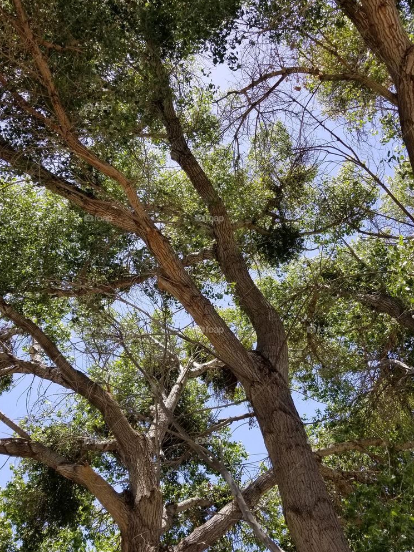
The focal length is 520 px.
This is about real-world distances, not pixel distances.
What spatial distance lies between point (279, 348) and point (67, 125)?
3.59 meters

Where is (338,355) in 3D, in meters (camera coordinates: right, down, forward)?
(2.26, 1.38, 8.89)

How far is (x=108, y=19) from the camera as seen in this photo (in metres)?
6.91

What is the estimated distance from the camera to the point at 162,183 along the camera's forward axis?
383 inches

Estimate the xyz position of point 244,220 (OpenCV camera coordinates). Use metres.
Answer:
(0.66, -0.97, 9.15)

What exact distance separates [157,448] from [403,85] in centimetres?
565

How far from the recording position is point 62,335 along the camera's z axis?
886cm

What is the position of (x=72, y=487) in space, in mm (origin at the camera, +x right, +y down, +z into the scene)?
(-2473, 3870, 9278)

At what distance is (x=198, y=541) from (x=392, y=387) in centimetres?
376

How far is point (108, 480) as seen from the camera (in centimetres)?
1006

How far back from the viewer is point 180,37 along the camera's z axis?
750 centimetres

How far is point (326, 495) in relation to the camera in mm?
5179

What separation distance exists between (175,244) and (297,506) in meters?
4.99

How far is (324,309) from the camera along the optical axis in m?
8.37

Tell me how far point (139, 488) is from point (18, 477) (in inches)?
181

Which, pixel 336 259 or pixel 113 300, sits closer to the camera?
pixel 113 300

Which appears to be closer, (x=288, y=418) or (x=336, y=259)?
(x=288, y=418)

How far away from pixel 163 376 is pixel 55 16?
4720mm

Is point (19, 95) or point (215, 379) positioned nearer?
point (19, 95)

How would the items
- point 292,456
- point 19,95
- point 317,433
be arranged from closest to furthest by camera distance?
1. point 292,456
2. point 19,95
3. point 317,433

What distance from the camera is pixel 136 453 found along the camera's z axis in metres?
7.21

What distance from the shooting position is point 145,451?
7.29 metres

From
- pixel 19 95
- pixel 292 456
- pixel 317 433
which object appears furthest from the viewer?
pixel 317 433
